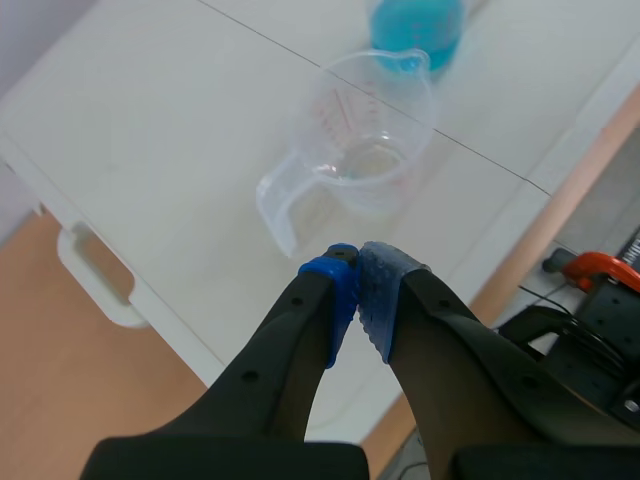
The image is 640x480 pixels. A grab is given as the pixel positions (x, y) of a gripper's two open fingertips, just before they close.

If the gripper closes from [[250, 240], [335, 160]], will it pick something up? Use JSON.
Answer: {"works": true}

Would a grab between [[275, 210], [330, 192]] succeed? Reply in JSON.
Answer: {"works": false, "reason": "too_narrow"}

